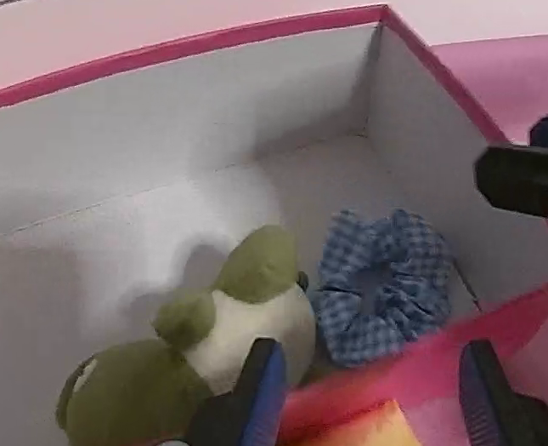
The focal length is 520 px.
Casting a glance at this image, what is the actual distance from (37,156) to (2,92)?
0.043 metres

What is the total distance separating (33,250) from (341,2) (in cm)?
23.0

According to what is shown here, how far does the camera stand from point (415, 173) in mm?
278

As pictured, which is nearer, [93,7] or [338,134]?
[93,7]

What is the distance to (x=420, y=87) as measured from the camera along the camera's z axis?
0.245 m

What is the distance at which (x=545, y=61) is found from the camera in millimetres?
349

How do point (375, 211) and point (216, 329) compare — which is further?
point (375, 211)

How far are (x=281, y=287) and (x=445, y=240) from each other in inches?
4.24

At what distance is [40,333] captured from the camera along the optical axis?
248 millimetres

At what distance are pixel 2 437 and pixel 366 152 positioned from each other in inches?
10.27

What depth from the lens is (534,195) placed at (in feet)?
0.400

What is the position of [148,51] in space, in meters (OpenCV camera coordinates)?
(-0.061, -0.078, 0.231)

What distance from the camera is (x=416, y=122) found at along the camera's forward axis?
26.0 cm

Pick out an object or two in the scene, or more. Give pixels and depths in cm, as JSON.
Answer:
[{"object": "box", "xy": [120, 234], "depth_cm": 28.3}, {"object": "scrunchie", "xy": [383, 285], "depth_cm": 24.2}, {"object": "plush", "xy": [188, 345], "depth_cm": 18.8}]

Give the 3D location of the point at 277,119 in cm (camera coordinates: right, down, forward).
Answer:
(0.1, -5.8, 29.2)

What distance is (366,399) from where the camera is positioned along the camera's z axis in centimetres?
16.1

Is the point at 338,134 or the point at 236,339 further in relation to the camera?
the point at 338,134

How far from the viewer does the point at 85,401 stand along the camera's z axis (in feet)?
0.578
